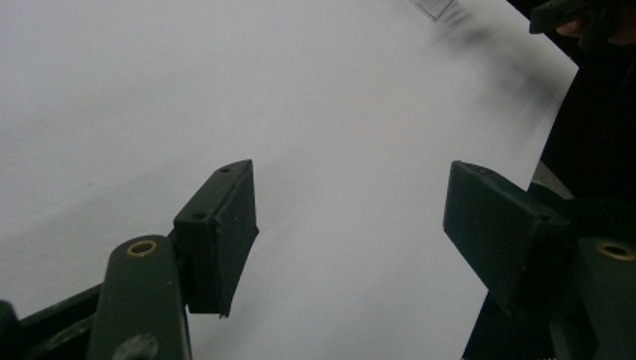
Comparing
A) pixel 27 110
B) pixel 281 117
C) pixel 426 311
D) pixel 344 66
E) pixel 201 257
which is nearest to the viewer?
pixel 201 257

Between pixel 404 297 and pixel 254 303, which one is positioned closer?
pixel 254 303

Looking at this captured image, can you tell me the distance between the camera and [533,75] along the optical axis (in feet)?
1.287

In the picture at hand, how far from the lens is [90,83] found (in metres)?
0.161

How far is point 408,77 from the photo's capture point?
280mm

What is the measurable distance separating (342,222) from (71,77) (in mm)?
157

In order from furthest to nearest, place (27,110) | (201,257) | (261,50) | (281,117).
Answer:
(261,50)
(281,117)
(27,110)
(201,257)

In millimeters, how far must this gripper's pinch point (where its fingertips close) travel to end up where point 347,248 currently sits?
75

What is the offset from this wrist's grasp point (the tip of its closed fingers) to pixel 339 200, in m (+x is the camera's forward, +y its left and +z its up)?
(0.078, -0.003, -0.010)

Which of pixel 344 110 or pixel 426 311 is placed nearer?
pixel 426 311

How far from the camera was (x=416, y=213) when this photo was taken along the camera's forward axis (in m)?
0.210

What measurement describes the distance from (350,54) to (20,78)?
20.6 centimetres

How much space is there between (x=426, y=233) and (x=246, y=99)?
5.48 inches

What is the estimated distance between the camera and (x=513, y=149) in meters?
0.297

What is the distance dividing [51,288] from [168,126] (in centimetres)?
8.6

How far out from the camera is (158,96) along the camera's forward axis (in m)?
0.173

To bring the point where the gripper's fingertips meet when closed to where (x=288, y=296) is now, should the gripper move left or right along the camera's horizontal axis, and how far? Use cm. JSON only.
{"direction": "left", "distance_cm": 2.4}

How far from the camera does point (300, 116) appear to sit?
8.19 inches

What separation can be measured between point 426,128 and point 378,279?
5.32 inches

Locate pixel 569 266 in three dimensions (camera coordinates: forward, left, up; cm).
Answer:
(6.8, -5.3, -1.8)

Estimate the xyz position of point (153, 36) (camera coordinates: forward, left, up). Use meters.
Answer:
(0.191, 0.097, 0.085)

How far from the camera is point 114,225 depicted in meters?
0.136

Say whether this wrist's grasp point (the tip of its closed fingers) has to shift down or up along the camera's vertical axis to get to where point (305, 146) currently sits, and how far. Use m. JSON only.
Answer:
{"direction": "up", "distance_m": 0.023}

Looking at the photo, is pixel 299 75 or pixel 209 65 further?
pixel 299 75

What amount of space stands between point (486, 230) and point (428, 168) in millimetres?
155

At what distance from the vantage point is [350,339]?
0.508ft

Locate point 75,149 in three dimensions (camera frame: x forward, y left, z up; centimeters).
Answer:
(14.4, 10.8, 1.4)
